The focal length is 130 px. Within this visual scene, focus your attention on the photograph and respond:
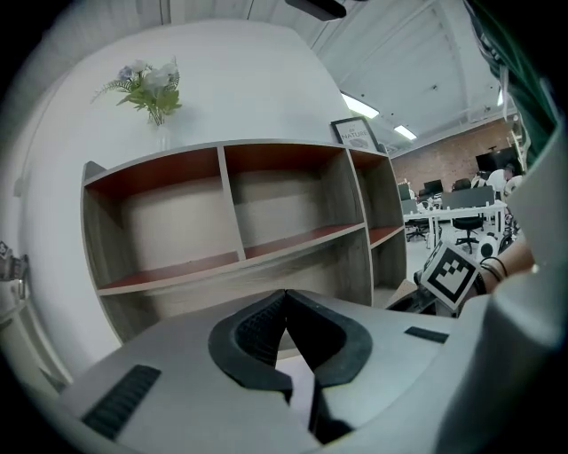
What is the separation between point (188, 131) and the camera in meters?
0.28

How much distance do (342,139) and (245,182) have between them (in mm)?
414

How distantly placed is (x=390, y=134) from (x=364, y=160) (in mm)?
4300

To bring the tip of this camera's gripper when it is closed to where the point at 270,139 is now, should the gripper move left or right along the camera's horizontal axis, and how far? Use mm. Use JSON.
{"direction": "left", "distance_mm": 34}

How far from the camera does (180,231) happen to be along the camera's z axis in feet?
0.91

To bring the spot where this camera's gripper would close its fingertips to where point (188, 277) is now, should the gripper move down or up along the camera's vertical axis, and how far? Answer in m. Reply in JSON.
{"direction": "down", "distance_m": 0.027}

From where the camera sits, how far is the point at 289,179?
38.7cm

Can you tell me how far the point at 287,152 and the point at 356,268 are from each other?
0.37 meters

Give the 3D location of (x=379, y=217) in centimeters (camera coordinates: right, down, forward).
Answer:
(39.8, -3.9, 48.9)

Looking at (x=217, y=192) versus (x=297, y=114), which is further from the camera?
(x=297, y=114)

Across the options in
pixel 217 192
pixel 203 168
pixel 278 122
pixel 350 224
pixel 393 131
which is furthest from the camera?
pixel 393 131

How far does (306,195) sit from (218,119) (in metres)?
0.36

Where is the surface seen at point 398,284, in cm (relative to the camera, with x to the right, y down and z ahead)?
(49.0, 24.4, 44.0)

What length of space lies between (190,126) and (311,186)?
40.8 cm

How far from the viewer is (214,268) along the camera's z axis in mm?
195

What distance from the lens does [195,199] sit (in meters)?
0.29

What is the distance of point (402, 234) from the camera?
41.2cm

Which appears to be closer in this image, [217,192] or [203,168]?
[203,168]

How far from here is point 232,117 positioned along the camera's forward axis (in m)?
0.33

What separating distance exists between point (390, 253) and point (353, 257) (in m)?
0.26

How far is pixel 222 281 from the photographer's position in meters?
0.31

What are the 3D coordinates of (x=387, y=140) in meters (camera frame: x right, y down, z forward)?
(3.204, -2.679, 3.100)

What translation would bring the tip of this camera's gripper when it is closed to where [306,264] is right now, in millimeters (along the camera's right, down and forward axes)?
(63, 64, 294)

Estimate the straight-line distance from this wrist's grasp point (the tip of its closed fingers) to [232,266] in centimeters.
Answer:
13.0

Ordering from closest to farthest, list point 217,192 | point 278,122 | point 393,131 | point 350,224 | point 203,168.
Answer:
point 203,168 → point 217,192 → point 350,224 → point 278,122 → point 393,131

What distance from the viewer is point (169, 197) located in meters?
0.27

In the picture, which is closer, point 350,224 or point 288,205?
point 350,224
